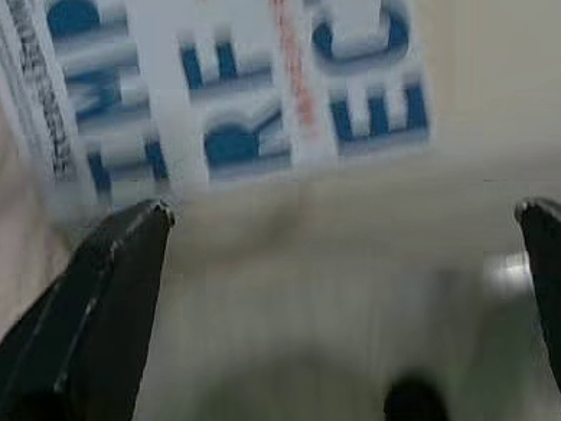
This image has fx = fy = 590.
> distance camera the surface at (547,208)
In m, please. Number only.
0.103
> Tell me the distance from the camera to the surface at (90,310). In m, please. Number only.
0.078
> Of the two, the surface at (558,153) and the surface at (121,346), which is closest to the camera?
surface at (121,346)
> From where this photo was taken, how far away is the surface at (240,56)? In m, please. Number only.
0.250
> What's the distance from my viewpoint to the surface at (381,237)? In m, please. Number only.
0.291
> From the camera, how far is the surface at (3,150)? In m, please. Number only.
0.269
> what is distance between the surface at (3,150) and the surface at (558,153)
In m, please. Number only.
0.247
